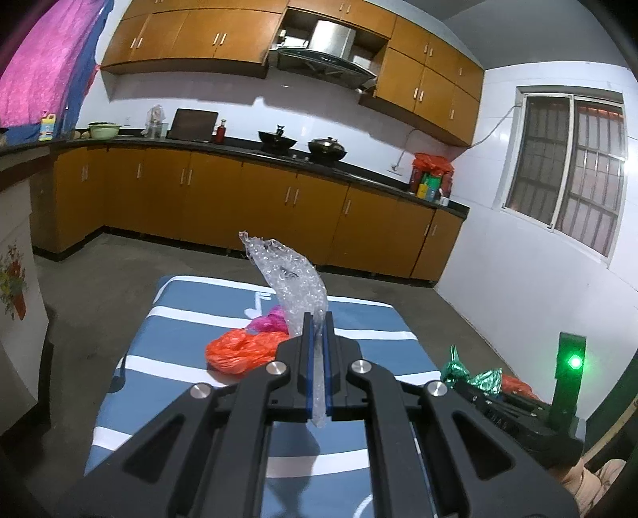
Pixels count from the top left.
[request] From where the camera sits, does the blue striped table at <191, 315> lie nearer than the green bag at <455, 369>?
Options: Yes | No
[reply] No
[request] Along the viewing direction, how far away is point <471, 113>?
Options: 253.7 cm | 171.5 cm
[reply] 171.5 cm
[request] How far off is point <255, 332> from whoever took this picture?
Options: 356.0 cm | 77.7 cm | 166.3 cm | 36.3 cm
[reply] 36.3 cm
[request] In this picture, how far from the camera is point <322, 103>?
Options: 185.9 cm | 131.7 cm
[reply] 185.9 cm
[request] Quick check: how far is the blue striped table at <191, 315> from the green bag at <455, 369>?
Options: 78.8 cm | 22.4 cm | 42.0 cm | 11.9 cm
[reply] 42.0 cm
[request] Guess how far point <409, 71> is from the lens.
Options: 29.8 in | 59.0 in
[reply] 59.0 in
